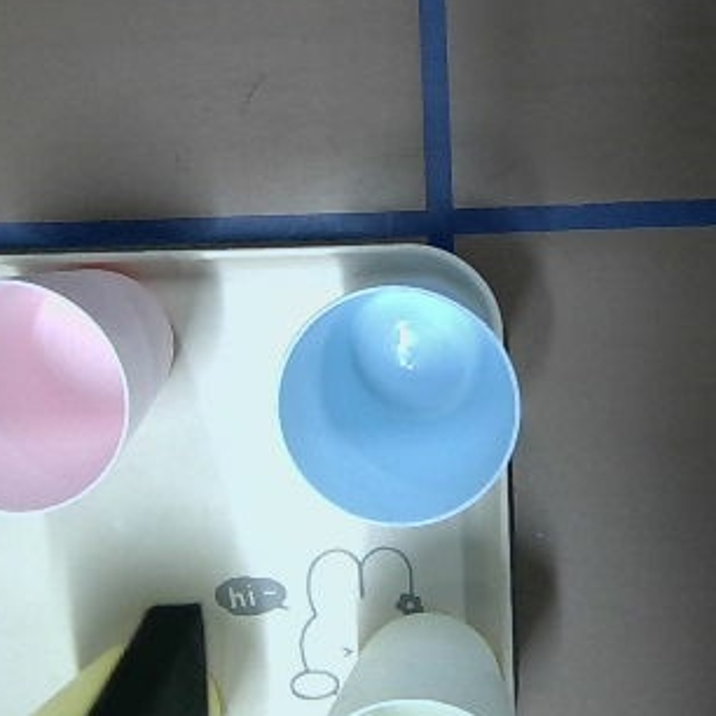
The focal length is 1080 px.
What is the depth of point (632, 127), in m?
0.40
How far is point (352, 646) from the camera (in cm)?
42.9
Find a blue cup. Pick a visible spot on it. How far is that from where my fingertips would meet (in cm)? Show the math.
Where the fingertips would meet: pixel (546, 624), depth: about 16.0 cm
Blue cup: pixel (396, 382), depth: about 41.2 cm
Forward = object depth - fingertip depth = 41.2 - 16.0 = 25.2 cm
Right of the fingertips: about -3.8 cm
Down from the fingertips: about 0.0 cm
Straight-line distance = sqrt(forward^2 + right^2 + down^2) = sqrt(25.2^2 + (-3.8)^2 + 0.0^2) = 25.5 cm
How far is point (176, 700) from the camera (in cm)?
12.9
